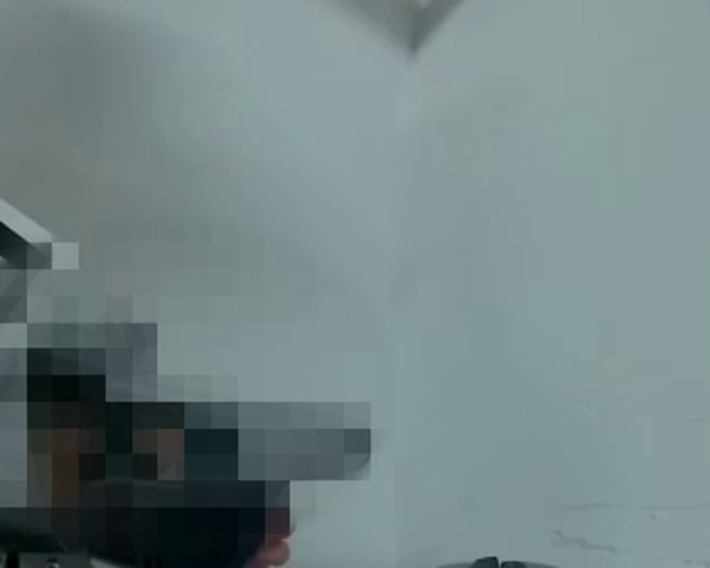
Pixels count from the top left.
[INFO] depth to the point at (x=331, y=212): 500 mm.
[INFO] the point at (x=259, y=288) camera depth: 438 mm.
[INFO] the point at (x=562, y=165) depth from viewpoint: 317 mm.
